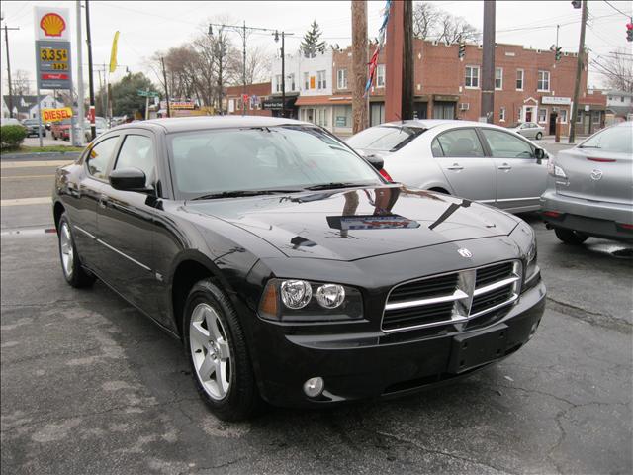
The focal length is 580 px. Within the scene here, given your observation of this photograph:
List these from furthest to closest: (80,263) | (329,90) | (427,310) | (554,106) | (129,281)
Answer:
(329,90) → (554,106) → (80,263) → (129,281) → (427,310)

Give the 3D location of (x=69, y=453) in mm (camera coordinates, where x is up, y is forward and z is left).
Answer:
(-1025, 2748, 1171)

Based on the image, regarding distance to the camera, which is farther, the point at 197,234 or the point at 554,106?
the point at 554,106

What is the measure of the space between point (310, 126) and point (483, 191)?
12.0 feet

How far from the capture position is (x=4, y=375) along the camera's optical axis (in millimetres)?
3656

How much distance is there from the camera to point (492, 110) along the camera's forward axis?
1356cm

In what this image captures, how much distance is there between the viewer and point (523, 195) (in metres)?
7.96

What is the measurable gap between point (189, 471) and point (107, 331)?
2.09m

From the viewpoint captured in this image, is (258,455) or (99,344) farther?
(99,344)

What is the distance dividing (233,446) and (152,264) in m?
1.29

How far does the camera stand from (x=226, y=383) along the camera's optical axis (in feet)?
9.41

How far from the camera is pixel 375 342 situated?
245cm

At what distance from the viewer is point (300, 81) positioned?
62250mm

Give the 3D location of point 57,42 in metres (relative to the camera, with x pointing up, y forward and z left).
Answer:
(8.72, 25.86, 11.55)

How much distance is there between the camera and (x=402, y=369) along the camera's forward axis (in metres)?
2.51

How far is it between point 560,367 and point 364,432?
4.96 ft

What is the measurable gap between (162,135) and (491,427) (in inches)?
106

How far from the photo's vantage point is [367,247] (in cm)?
264

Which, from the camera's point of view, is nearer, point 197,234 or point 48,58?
point 197,234

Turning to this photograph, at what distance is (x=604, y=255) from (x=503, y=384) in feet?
12.9

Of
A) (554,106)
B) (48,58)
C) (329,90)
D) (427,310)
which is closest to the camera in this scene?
(427,310)

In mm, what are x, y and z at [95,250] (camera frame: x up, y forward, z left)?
(-106, 4617, 1762)

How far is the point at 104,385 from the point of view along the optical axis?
3.46m
